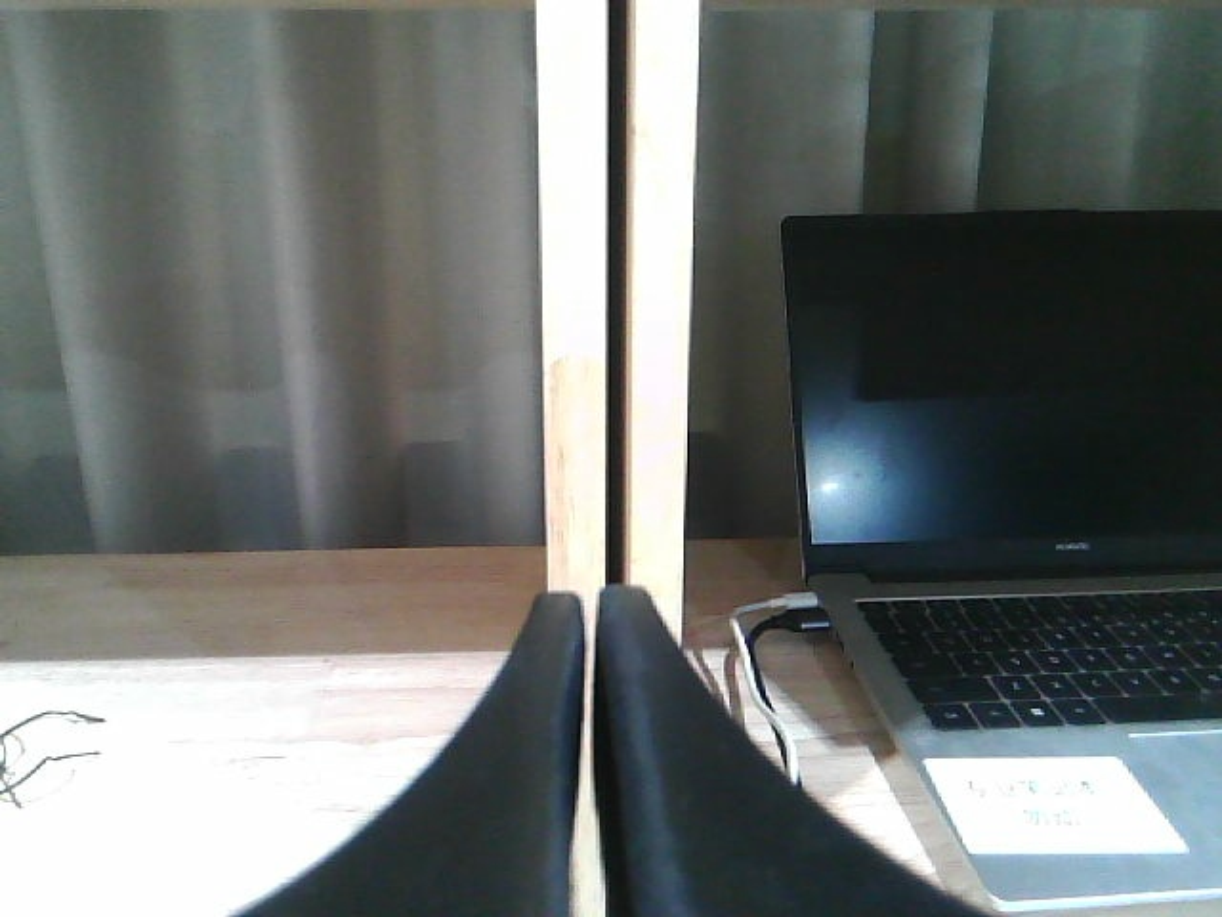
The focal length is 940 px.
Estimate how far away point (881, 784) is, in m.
0.386
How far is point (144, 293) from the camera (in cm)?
61.6
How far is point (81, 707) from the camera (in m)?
0.422
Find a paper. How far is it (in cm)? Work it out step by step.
Pixel: (1007, 803)
Edge pixels: (946, 805), (1154, 805)
Span in pixels = 1154 − 946 = 208 px
True span ≈ 7.9 cm
Depth = focal length × true span / span in pixels = 940 × 7.9 / 208 = 35.7 cm
